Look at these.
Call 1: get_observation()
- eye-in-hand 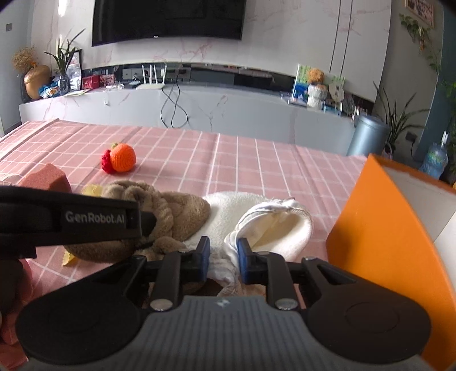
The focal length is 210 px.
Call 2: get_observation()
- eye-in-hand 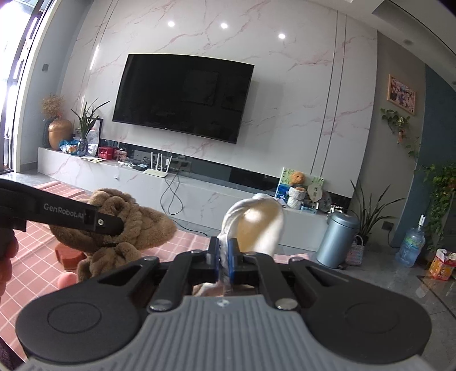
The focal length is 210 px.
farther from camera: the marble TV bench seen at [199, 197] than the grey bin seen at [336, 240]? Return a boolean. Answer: true
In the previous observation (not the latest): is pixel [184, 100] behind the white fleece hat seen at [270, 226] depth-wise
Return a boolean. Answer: true
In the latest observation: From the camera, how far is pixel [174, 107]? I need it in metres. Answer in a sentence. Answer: I'd estimate 1.7 metres.
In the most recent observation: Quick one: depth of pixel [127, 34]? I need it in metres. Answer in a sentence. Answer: I'd say 1.6 metres.
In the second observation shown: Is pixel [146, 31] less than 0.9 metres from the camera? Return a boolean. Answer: false
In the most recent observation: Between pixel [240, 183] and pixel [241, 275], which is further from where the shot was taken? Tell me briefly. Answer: Looks like pixel [240, 183].
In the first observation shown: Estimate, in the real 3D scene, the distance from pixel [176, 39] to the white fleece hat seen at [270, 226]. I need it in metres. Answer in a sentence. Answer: I get 1.7 metres.
